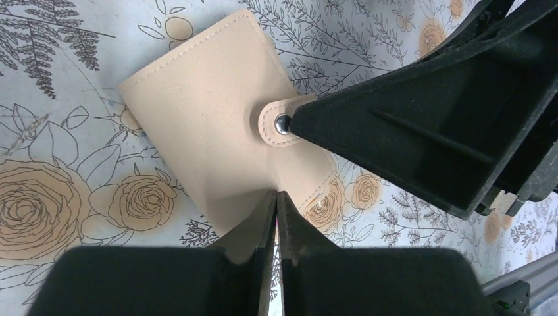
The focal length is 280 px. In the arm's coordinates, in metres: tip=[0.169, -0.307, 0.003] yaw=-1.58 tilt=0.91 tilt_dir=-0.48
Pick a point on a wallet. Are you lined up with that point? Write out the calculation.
Wallet: pixel (208, 98)
Spot straight below the gripper: (263, 191)
Offset right in the picture ~ -0.036 m
Offset up in the picture ~ 0.049 m
Picture right, in the arm's axes = (cos(yaw), sin(yaw)) = (cos(-1.58), sin(-1.58)) = (-0.009, -1.000)
Picture up, in the arm's axes = (-sin(yaw), cos(yaw)) = (1.000, -0.009)
Move = offset right * picture right + offset up * picture up = -0.036 * (-0.009, -1.000) + 0.049 * (1.000, -0.009) = (0.049, 0.036) m
Target = tip + move = (0.169, -0.307) + (0.049, 0.036) = (0.218, -0.271) m
Distance to move = sqrt(0.049**2 + 0.036**2) = 0.061 m
Lined up (within 0.02 m)? 0.061 >= 0.02, so no
